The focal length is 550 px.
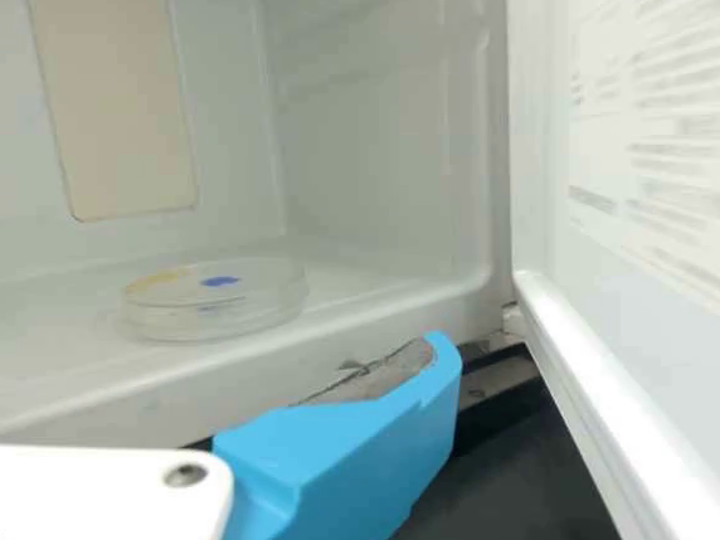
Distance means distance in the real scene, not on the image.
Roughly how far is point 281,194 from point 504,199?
0.267 meters

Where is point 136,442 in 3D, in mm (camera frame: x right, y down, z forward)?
(-92, 71, 227)

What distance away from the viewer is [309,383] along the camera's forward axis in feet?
0.895

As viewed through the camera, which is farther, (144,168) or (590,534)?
(144,168)

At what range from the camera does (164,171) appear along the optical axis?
47.3 cm

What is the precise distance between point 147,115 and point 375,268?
231mm

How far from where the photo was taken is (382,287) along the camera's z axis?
36.0 centimetres

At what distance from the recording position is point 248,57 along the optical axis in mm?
502

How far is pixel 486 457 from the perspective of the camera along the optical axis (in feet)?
0.904

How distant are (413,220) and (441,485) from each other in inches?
7.25

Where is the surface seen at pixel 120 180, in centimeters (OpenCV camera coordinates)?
(-19.7, -7.3, 45.6)

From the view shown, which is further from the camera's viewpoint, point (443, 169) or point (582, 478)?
point (443, 169)

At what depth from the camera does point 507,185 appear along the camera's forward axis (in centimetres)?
32.7

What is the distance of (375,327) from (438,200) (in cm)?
10.7

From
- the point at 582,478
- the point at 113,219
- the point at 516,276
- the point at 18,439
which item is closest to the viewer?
the point at 18,439

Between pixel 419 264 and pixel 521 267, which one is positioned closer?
pixel 521 267

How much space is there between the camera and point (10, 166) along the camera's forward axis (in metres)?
0.418

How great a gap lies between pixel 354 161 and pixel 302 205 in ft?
0.323

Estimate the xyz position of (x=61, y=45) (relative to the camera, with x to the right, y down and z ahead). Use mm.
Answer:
(-225, -169, 422)

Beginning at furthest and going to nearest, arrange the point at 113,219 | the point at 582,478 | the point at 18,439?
1. the point at 113,219
2. the point at 582,478
3. the point at 18,439

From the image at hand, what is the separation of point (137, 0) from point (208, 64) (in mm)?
69

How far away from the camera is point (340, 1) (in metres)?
0.403

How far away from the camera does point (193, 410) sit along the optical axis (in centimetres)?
24.0
